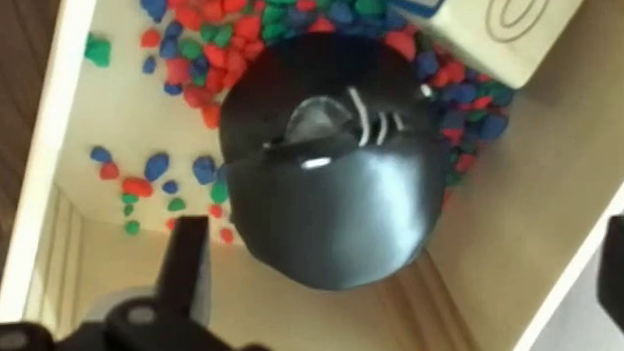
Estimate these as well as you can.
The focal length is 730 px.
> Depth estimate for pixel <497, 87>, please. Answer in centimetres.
Approx. 21.0 centimetres.
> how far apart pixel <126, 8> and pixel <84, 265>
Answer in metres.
Approx. 0.071 metres.
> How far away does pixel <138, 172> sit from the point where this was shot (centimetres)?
Approx. 20.7 centimetres.
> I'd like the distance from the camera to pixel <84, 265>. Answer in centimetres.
Approx. 19.7 centimetres.
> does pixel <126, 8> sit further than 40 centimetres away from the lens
Nope.
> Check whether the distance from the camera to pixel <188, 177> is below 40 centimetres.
Yep.
